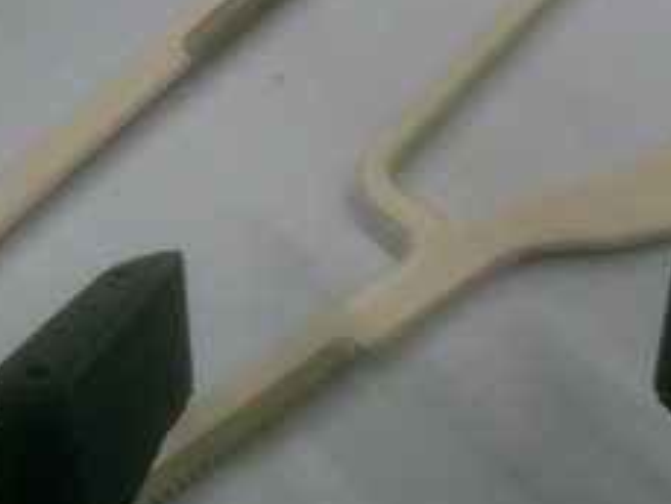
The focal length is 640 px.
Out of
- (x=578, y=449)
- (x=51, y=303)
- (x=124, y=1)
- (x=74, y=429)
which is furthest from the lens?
(x=124, y=1)

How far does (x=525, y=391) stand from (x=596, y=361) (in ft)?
0.049

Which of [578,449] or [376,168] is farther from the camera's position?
[376,168]

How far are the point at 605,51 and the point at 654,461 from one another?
0.297 ft

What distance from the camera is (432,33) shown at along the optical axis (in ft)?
0.495

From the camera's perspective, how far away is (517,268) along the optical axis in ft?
0.421

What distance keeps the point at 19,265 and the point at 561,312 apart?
11.4cm

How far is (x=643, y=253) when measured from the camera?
0.127 meters

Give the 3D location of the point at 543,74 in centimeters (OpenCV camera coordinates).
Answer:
(4.8, -4.1, 14.4)

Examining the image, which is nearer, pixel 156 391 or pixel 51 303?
pixel 156 391

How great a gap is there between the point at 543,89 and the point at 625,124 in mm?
20

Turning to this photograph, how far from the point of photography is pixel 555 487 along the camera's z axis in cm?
11.4

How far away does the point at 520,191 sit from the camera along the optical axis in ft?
0.440

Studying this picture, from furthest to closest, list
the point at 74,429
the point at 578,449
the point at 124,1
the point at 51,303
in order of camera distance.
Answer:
the point at 124,1 > the point at 51,303 > the point at 578,449 > the point at 74,429

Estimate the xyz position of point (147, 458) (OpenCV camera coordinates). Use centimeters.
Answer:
(-2.3, 2.5, 7.9)

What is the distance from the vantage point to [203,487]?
0.119 meters

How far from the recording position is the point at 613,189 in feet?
0.423

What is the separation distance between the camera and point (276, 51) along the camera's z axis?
153 millimetres

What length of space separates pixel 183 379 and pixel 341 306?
4.2 cm

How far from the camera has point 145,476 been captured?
0.257 feet

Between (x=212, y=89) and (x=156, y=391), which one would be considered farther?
(x=212, y=89)

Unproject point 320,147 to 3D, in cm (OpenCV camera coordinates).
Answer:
(-0.3, -2.3, 14.3)

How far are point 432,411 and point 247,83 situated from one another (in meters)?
0.085
